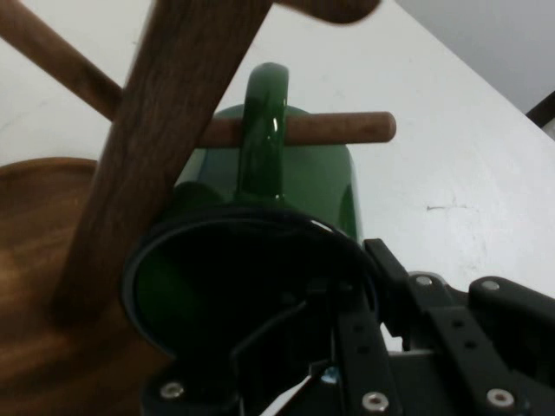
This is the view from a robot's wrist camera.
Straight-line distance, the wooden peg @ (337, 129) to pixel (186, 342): 3.7 inches.
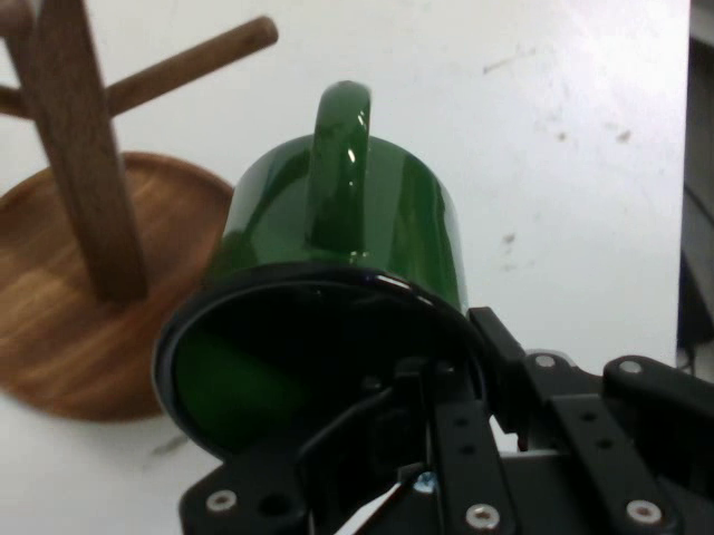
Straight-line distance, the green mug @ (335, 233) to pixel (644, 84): 16.9 inches.
